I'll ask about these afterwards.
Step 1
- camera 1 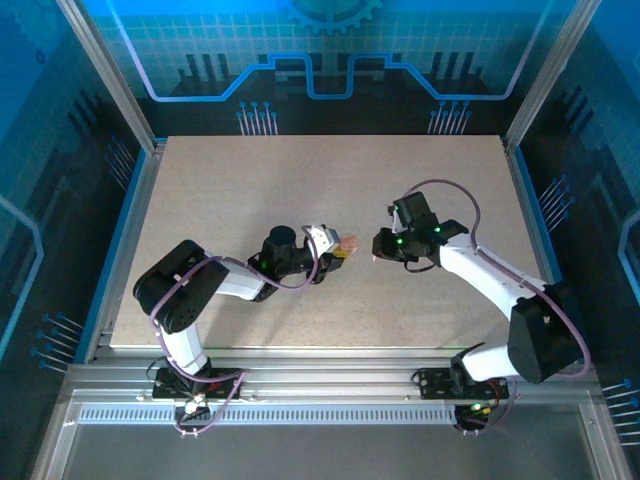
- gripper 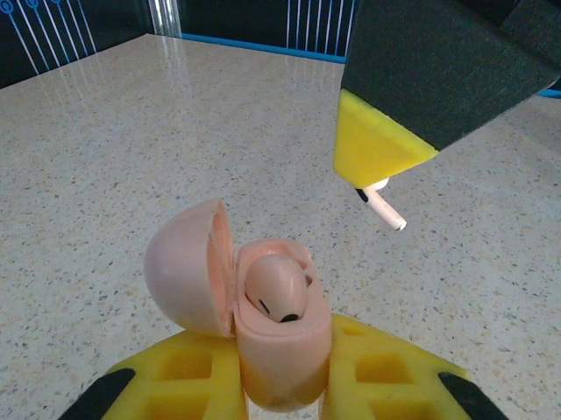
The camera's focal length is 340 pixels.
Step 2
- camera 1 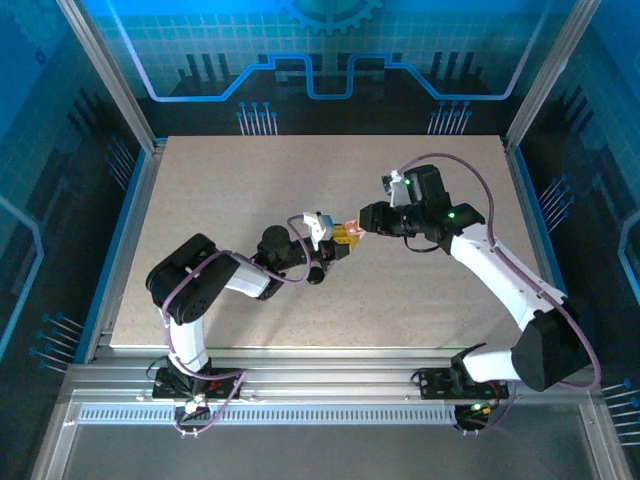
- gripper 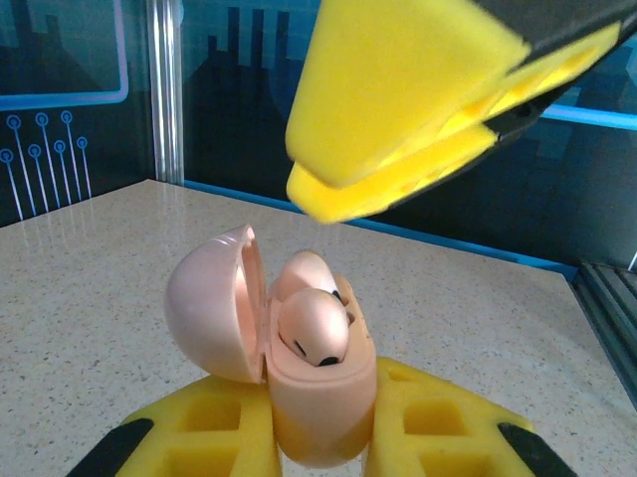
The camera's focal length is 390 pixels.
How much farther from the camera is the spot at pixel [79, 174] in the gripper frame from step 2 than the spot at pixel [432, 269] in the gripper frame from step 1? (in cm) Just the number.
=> 34
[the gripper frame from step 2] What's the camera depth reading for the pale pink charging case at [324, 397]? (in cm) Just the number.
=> 6
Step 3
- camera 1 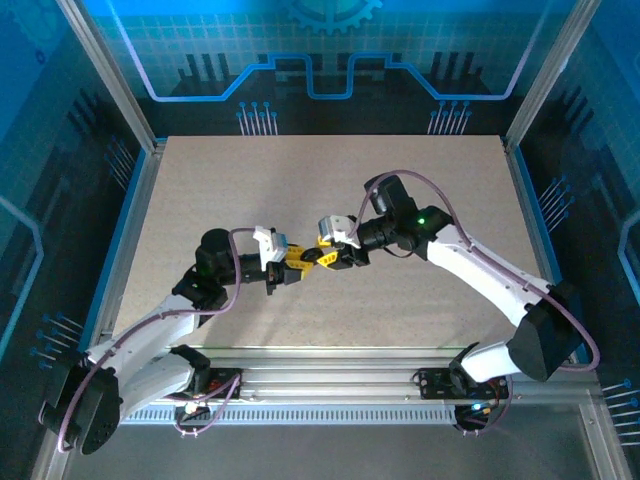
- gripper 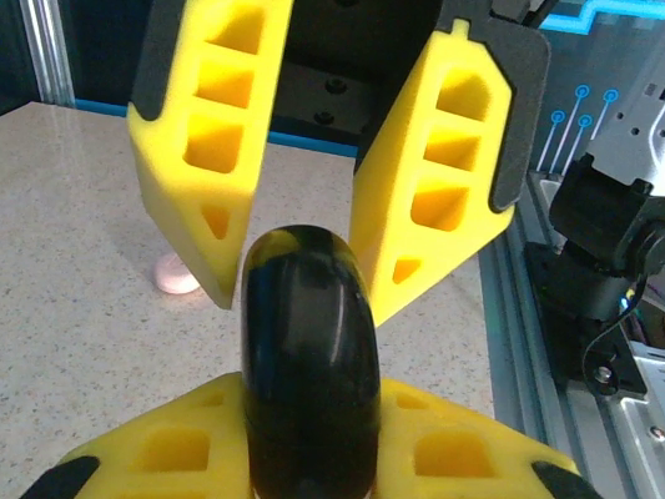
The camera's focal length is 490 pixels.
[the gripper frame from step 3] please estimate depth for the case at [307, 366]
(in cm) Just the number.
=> 6
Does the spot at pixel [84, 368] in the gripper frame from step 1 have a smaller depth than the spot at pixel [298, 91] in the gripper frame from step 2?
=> no
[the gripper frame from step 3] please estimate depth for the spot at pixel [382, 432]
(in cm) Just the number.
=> 7
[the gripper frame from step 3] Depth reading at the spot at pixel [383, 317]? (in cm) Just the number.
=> 9
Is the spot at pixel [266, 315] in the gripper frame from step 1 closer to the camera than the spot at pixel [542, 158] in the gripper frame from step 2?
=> yes
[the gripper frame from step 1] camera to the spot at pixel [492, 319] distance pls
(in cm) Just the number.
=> 21
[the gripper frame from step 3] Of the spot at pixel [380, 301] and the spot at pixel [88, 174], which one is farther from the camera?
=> spot at pixel [88, 174]
